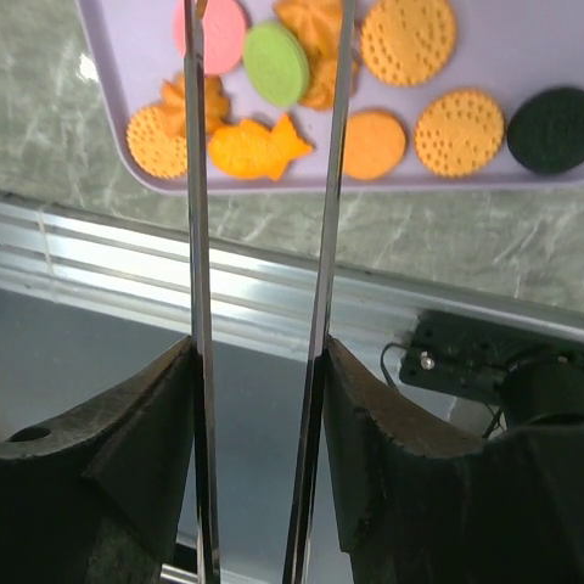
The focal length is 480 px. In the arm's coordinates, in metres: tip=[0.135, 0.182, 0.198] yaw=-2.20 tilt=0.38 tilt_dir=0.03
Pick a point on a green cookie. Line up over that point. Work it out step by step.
Green cookie: at (274, 55)
Spot straight below the gripper: (340, 166)
Offset right in the image ≈ -0.037 m
Offset up in the image ≈ 0.063 m
Image right, in the arm's axes = (cos(yaw), sin(yaw)) = (cos(-2.20), sin(-2.20)) = (-0.589, -0.808)
Image up, in the arm's axes = (-sin(yaw), cos(yaw)) = (0.808, -0.589)
Move = offset right × image right + offset up × image up = -0.037 × (-0.589, -0.808) + 0.063 × (0.808, -0.589) = (0.073, -0.007) m
Target = tip + move = (0.135, 0.182) + (0.073, -0.007) = (0.208, 0.175) m
Length of the move = √(0.073² + (-0.007)²) = 0.073 m
Lined up to begin with (within 0.02 m)? 0.073 ≥ 0.02, so no
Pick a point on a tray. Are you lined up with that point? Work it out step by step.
Tray: at (520, 48)
Spot straight below the gripper: (340, 166)
Offset right in the image ≈ 0.089 m
Offset up in the image ≈ 0.067 m
Image right, in the arm's axes = (cos(yaw), sin(yaw)) = (cos(-2.20), sin(-2.20)) = (-0.589, -0.808)
Image up, in the arm's axes = (-sin(yaw), cos(yaw)) = (0.808, -0.589)
Move = offset right × image right + offset up × image up = 0.089 × (-0.589, -0.808) + 0.067 × (0.808, -0.589) = (0.002, -0.111) m
Target = tip + move = (0.135, 0.182) + (0.002, -0.111) = (0.137, 0.071) m
Length of the move = √(0.002² + (-0.111)²) = 0.111 m
Lined up (within 0.02 m)? 0.111 ≥ 0.02, so no
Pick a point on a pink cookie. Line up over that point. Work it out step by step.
Pink cookie: at (223, 18)
Spot straight below the gripper: (340, 166)
Offset right in the image ≈ -0.070 m
Offset up in the image ≈ 0.079 m
Image right, in the arm's axes = (cos(yaw), sin(yaw)) = (cos(-2.20), sin(-2.20)) = (-0.589, -0.808)
Image up, in the arm's axes = (-sin(yaw), cos(yaw)) = (0.808, -0.589)
Move = offset right × image right + offset up × image up = -0.070 × (-0.589, -0.808) + 0.079 × (0.808, -0.589) = (0.105, 0.010) m
Target = tip + move = (0.135, 0.182) + (0.105, 0.010) = (0.240, 0.192) m
Length of the move = √(0.105² + 0.010²) = 0.105 m
Lined up to begin with (within 0.02 m)? 0.105 ≥ 0.02, so no
